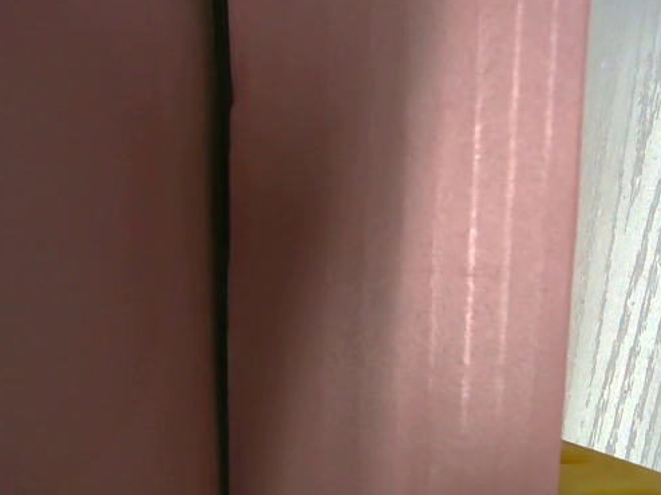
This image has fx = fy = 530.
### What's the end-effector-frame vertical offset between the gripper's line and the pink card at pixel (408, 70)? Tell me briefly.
6.6 cm up in the tool frame.

